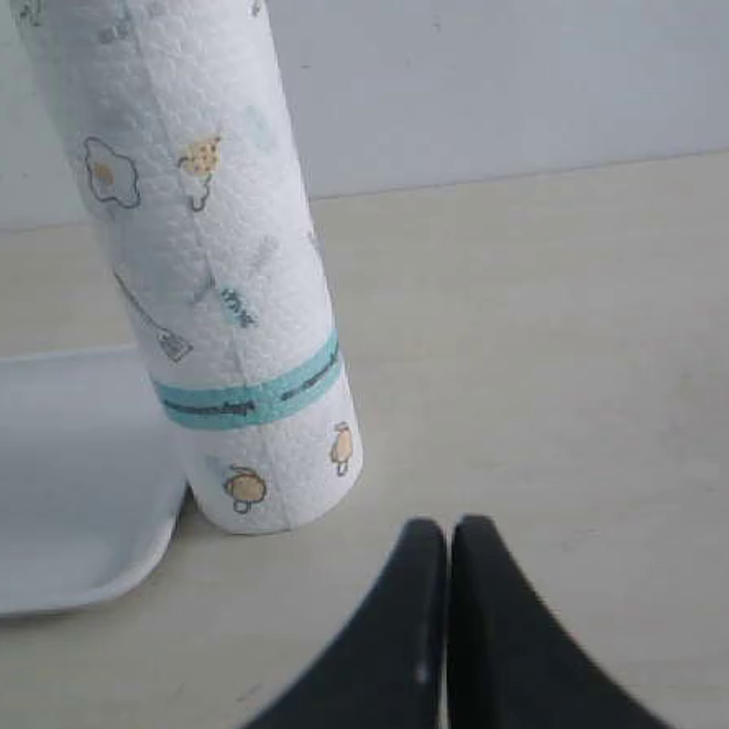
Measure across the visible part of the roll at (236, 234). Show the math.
Actual size ≈ 7.8 cm
Edges: (115, 277), (310, 208)
Size in pixels = √((310 − 115)² + (277 − 208)²) = 207 px
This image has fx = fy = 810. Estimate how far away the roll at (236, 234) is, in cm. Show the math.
Distance from the camera = focal length × actual size / size in pixels = 810 × 7.8 / 207 = 30.5 cm
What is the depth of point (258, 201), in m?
0.297
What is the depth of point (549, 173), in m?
0.688
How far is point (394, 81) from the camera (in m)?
0.641
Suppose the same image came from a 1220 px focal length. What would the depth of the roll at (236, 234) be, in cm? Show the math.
Distance from the camera = focal length × actual size / size in pixels = 1220 × 7.8 / 207 = 46.0 cm
